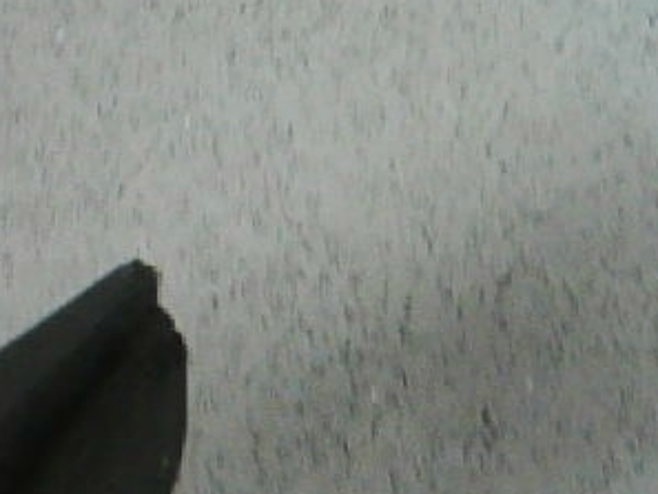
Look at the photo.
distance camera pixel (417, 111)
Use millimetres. 357mm
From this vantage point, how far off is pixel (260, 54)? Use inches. 14.6in
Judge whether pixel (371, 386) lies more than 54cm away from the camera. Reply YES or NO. NO
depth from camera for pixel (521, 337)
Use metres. 0.334m
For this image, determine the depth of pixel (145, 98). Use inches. 14.8in
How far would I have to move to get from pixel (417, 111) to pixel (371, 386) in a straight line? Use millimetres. 89mm
